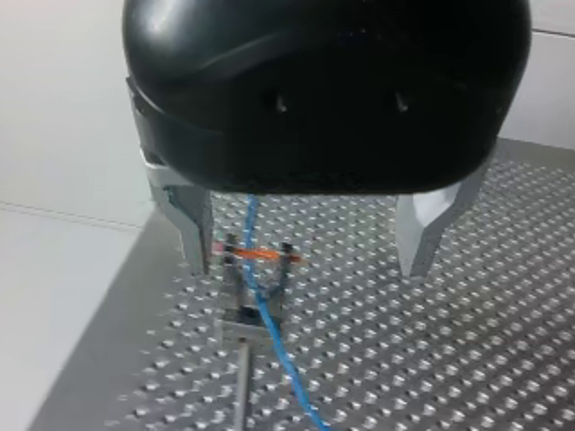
(1) which one closer to camera, the surface at 514,376 or the surface at 99,270? Tell me briefly.
Solution: It's the surface at 514,376.
(2) How much further from the lens than the post at pixel 239,385 is the surface at 520,324 (meters)? Tell me briefly.
Solution: Around 0.167 m deeper.
(3) Please tell me the depth of the surface at 101,137 as seen from the camera. Use meters. Tell me briefly.
Solution: 1.400 m.
